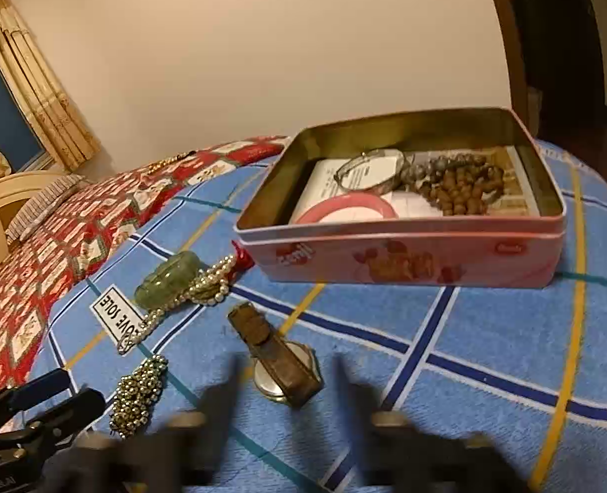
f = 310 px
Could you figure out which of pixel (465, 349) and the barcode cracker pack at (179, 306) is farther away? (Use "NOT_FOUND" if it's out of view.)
NOT_FOUND
Need the farther of pixel (76, 106) and pixel (179, 362) from the camera.
pixel (76, 106)
Along the viewing direction, how far away is the brown-strapped watch in centimeters? Digits only. (Use "NOT_FOUND" if it's out of view.)
14.4
